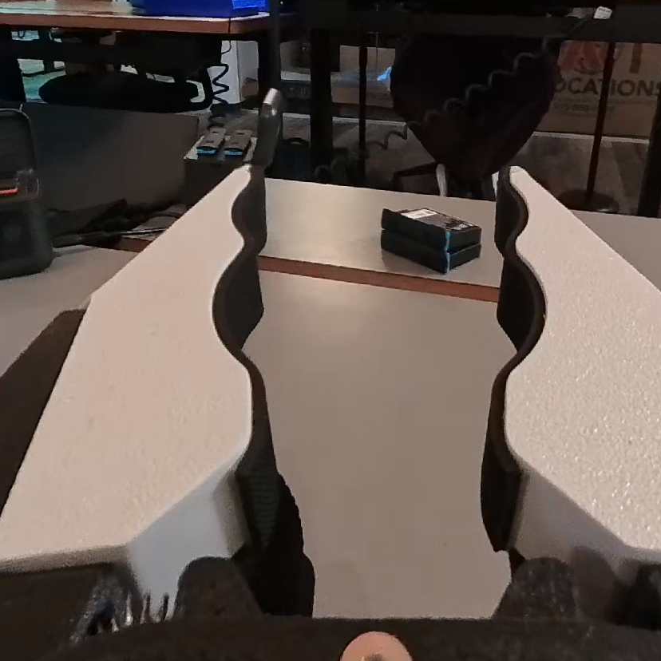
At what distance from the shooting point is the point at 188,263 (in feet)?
0.344

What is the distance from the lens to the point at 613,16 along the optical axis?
1.312 metres

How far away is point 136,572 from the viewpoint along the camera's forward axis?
0.229 feet

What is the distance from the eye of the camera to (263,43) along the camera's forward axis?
1.866 metres

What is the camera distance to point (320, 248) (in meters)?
0.434

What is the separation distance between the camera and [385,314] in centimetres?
35.5

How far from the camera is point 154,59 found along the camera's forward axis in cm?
176.2
